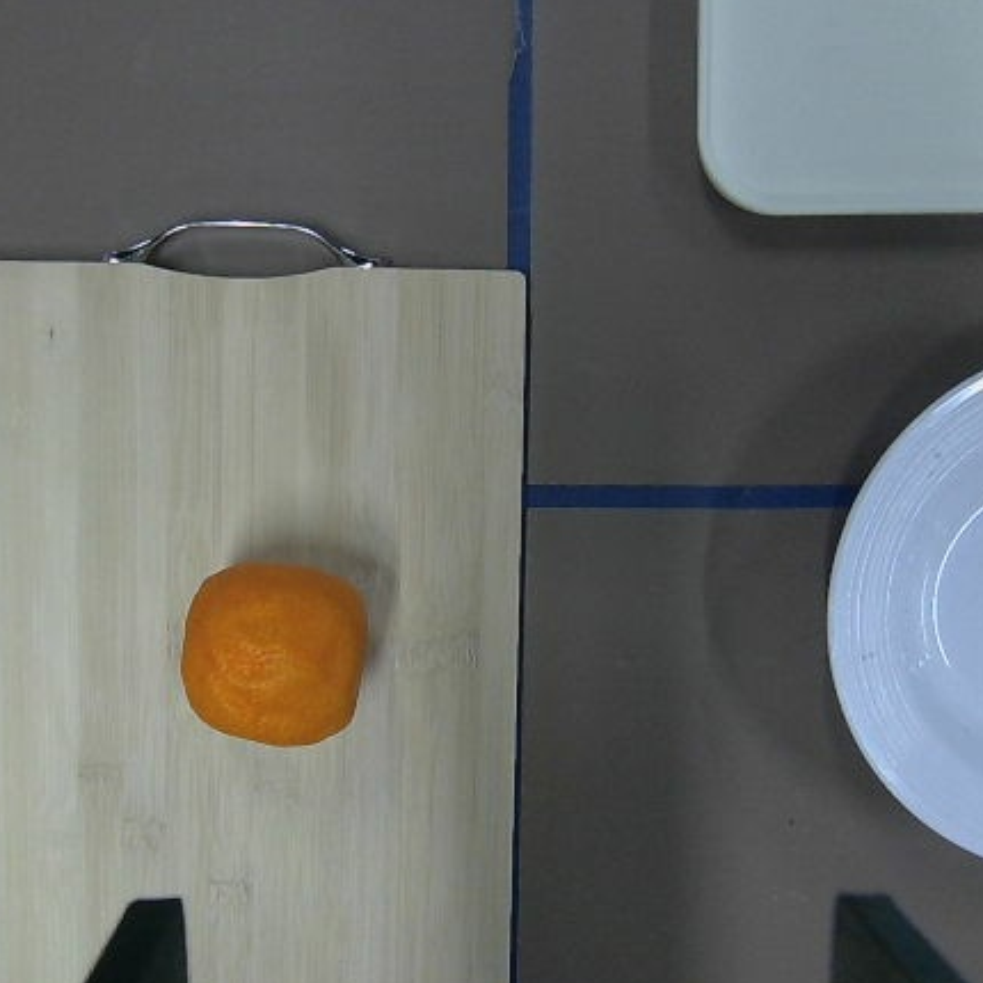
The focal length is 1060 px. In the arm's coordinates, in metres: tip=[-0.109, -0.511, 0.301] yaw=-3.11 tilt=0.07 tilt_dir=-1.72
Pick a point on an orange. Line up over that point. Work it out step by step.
Orange: pixel (270, 632)
Where the gripper would land: (444, 645)
Gap right in the image ≈ -0.066 m
Gap up in the image ≈ 0.016 m
Image right, in the arm's axes = (cos(yaw), sin(yaw)) = (cos(-3.11), sin(-3.11)) = (-1.000, -0.032)
Image up, in the arm's axes = (-sin(yaw), cos(yaw)) = (0.032, -1.000)
Move = gap right · image right + gap up · image up = -0.066 · (-1.000, -0.032) + 0.016 · (0.032, -1.000) = (0.067, -0.014) m
Target = tip + move = (-0.109, -0.511) + (0.067, -0.014) = (-0.042, -0.525) m
Distance to move = √(0.067² + (-0.014)²) = 0.068 m
Lined up before the move (within 0.02 m)? 0.068 ≥ 0.02, so no
